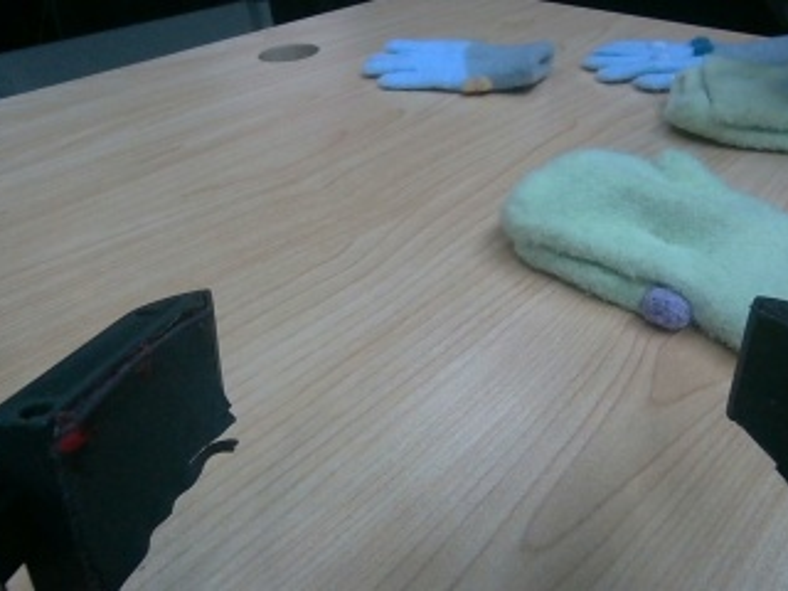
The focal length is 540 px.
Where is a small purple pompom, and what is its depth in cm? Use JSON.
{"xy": [663, 304], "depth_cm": 17.0}
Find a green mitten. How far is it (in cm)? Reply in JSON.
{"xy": [631, 225], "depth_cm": 18.6}
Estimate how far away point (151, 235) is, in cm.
23.6
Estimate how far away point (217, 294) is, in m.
0.202
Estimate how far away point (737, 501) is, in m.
0.130
